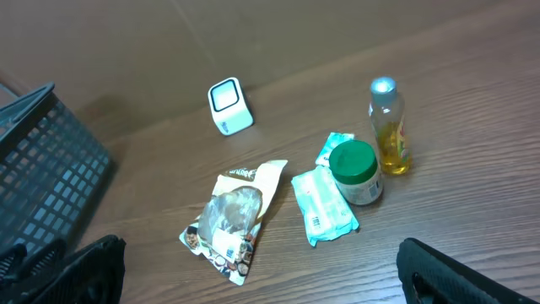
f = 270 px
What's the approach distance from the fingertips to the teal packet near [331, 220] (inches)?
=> 10.2 inches
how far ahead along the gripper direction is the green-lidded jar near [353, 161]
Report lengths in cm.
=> 27.4 centimetres
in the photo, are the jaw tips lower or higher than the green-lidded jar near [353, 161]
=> lower
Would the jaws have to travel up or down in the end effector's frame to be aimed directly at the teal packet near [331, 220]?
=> down
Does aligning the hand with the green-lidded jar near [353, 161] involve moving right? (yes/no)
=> yes
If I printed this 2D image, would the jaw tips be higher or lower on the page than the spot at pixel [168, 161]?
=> lower
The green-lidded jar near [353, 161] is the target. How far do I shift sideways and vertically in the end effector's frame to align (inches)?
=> right by 4.7 inches; down by 4.1 inches
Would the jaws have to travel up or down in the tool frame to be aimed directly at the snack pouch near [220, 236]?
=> down
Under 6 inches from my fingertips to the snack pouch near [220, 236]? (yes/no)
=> no
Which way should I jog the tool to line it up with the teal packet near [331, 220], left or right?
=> right
